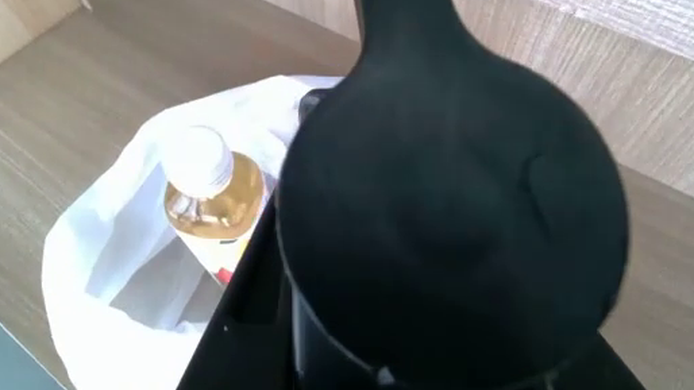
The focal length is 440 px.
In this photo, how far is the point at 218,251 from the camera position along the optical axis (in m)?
0.305

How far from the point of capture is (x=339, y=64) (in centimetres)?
56.3

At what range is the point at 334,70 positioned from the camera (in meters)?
0.555

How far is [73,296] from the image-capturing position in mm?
349

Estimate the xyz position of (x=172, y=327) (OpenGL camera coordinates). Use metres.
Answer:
(-0.155, -0.117, -0.382)

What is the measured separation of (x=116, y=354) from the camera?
311 millimetres

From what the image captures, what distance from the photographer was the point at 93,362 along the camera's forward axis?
1.015 feet

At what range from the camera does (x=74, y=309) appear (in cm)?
31.8

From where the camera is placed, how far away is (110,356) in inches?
12.24

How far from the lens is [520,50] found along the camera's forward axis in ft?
1.492
